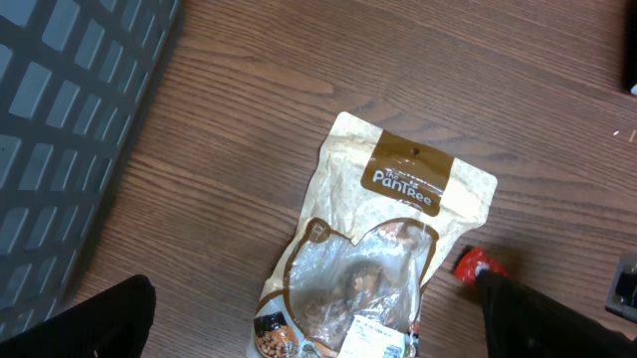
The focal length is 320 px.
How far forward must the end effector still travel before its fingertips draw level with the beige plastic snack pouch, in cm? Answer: 16.4cm
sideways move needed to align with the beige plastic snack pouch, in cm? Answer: 6.4cm to the right
